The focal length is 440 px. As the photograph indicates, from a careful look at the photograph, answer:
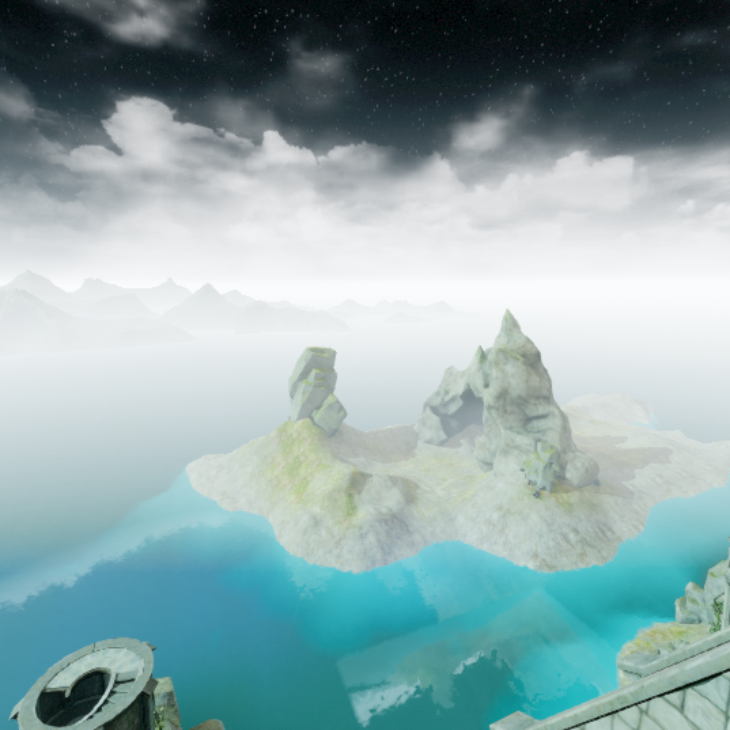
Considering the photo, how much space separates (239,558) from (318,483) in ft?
54.0

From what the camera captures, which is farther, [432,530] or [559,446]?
[559,446]

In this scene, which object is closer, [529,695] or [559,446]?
[529,695]

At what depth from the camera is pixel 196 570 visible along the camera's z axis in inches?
2765

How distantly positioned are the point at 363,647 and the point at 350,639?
1.85 metres

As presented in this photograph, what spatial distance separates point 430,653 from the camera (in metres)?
53.8

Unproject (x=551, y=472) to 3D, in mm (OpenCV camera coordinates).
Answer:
(29843, 17379, 69375)

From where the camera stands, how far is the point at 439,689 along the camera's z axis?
5080cm

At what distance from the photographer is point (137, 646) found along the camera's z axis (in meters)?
30.7

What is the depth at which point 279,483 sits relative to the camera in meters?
79.6

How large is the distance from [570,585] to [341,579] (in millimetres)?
30667

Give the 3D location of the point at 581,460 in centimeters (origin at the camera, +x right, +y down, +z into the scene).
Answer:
(3717, 1657, 7424)

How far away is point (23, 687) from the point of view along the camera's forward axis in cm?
5430

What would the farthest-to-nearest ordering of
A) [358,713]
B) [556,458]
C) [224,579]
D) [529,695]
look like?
[556,458]
[224,579]
[358,713]
[529,695]

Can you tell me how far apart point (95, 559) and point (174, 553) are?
1186 centimetres

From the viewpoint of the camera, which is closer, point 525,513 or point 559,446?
point 525,513

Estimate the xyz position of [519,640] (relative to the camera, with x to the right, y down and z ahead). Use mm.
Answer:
(18963, 33708, 53977)

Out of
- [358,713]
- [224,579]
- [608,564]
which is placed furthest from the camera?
[224,579]

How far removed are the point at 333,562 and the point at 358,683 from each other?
14.6m

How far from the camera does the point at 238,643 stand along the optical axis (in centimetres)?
5628

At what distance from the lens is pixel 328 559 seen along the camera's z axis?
63057 mm

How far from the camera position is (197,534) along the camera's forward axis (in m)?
75.5

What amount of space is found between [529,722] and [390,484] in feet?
215
